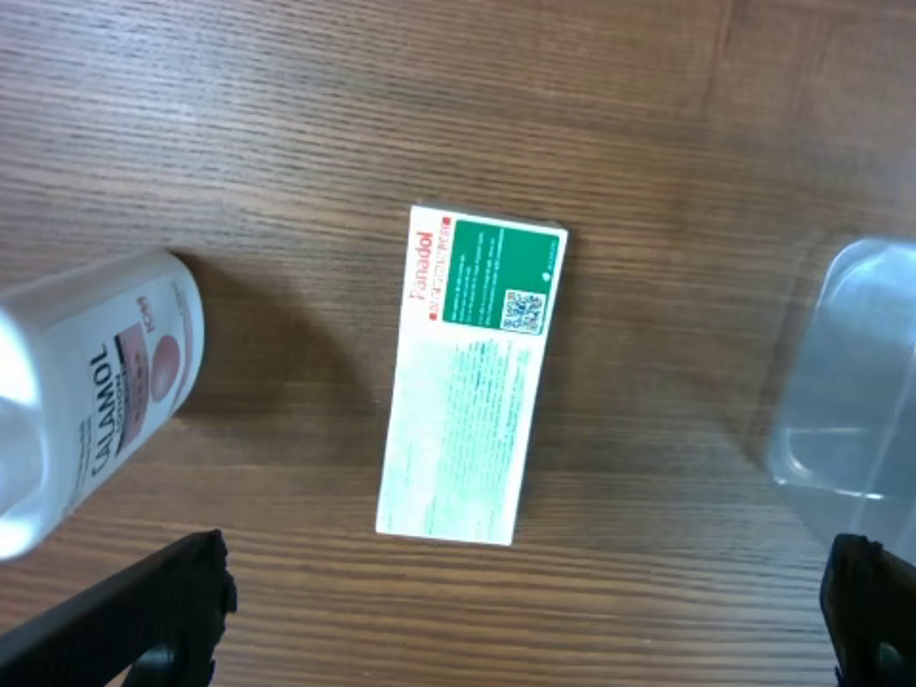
how much to nudge the hand left or right for the container at x=903, y=460
Answer in cm.
16.5 cm to the right.

If the hand keeps moving straight where it points, how far until the fingertips are level with the container at x=903, y=460, in cm?
Approx. 15.2 cm.

Camera view: the small bottle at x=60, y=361 left or right of the gripper?
Left.

how much further does the gripper need to advance to be level with the small bottle
Answer in cm.
Approx. 5.1 cm.

